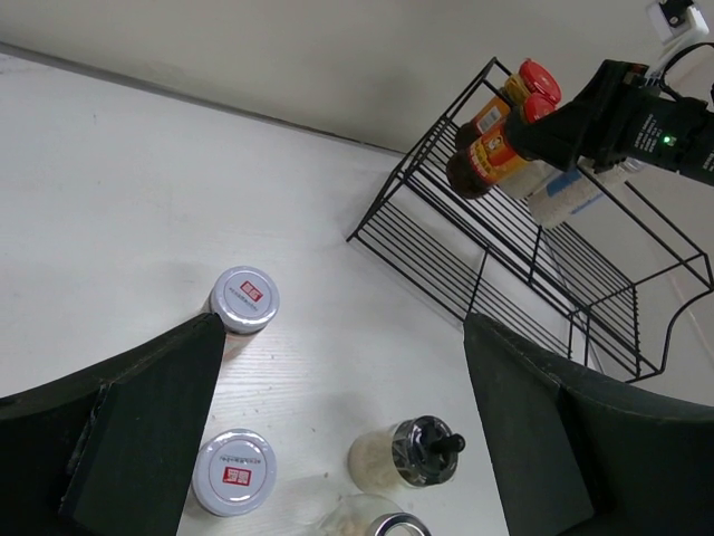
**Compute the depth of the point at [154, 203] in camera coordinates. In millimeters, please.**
491 mm

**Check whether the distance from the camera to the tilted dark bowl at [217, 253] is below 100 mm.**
I don't see any tilted dark bowl in this image.

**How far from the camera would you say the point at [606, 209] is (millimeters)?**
889 mm

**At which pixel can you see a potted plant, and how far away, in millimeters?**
This photo doesn't show any potted plant.

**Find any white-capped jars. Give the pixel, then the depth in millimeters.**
[234, 471], 321 mm

